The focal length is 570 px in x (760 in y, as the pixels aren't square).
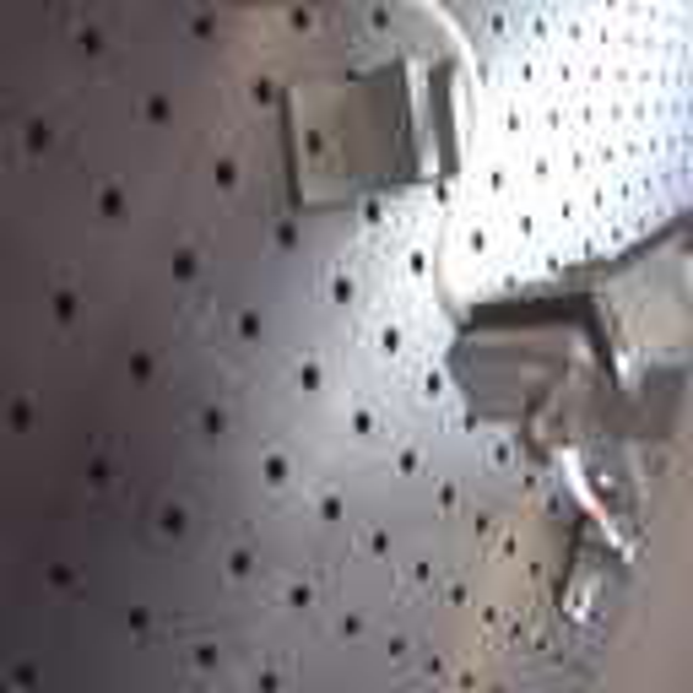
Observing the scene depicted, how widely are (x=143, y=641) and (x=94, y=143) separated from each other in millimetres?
105

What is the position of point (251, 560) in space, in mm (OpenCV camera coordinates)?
(-31, 48, 168)

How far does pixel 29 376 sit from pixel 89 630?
5.5 centimetres

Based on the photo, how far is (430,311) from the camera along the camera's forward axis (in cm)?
20.9

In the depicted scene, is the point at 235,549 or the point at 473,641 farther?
the point at 473,641

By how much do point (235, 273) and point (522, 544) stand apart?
0.543ft

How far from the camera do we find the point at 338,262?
18.4 cm

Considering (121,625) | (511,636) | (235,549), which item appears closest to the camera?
(121,625)

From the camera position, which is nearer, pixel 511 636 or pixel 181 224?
pixel 181 224

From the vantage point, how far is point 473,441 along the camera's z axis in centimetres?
22.6

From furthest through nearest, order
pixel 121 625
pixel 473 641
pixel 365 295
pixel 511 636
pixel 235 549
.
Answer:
pixel 511 636
pixel 473 641
pixel 365 295
pixel 235 549
pixel 121 625

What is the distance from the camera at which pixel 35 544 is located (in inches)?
5.10

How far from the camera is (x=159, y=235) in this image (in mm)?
149

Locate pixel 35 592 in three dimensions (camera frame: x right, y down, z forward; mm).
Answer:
(-83, 48, 129)

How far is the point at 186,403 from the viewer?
0.508ft

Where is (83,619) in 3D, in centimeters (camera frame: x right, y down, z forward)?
(-7.3, 5.5, 13.7)

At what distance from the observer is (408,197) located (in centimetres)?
20.1

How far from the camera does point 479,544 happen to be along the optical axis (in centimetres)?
23.1

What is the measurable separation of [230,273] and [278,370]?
2.7 centimetres

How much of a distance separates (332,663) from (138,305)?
0.112m

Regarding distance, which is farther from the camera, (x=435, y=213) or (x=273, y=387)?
(x=435, y=213)

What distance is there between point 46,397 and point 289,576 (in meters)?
0.086

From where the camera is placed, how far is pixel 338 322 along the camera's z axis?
0.185 meters
